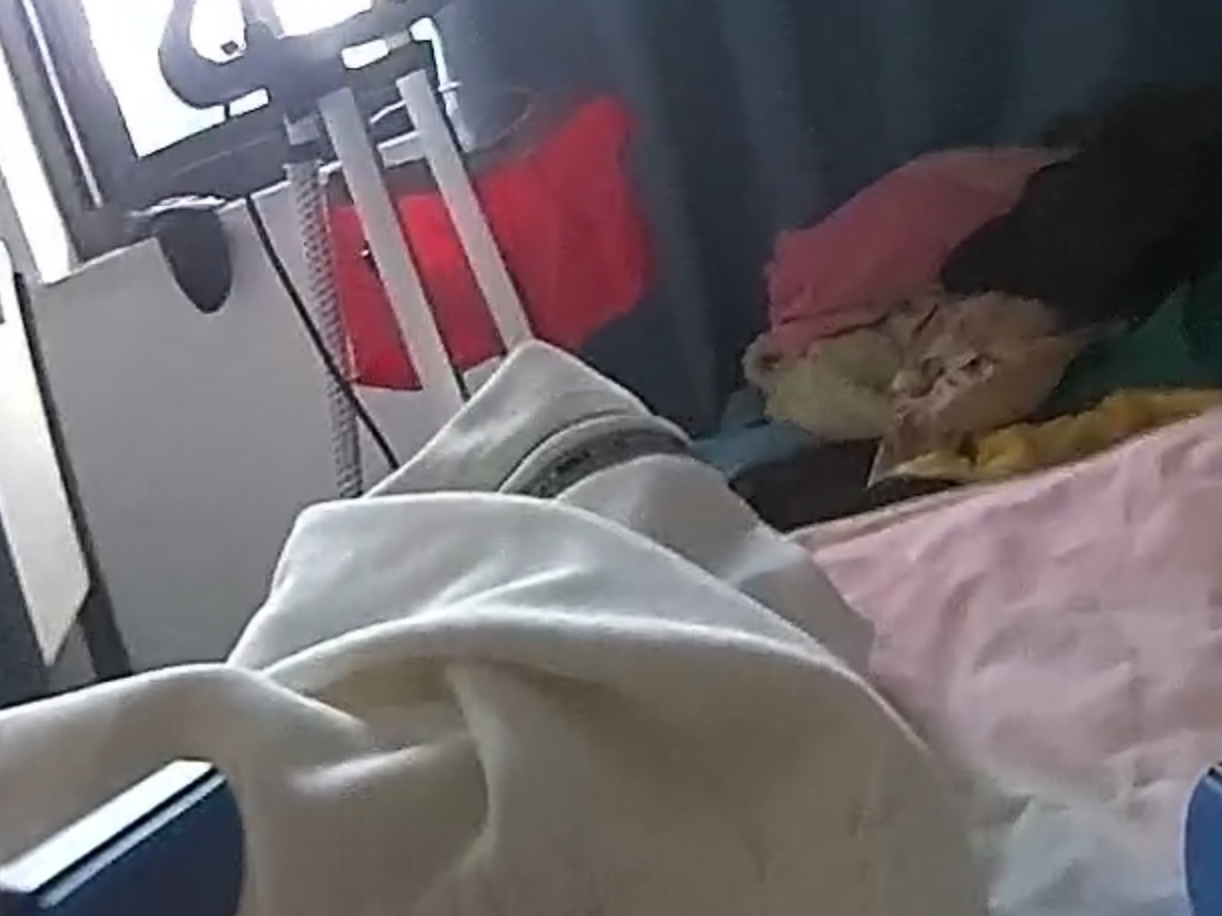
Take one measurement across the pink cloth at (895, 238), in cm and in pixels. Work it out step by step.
Real span ≈ 30.5 cm
Edge pixels: (771, 310), (1046, 152)
Span in the image = √((1046 − 771)² + (310 − 152)²) = 317 px
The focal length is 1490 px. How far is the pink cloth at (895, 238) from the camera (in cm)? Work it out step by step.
Distance = focal length × real span ÷ span in the image = 1490 × 30.5 ÷ 317 = 143.4 cm
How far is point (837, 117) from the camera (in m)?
1.556
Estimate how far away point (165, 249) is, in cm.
178.3
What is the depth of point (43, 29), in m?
1.792
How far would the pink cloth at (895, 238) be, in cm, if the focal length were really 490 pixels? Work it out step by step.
Distance = focal length × real span ÷ span in the image = 490 × 30.5 ÷ 317 = 47.1 cm
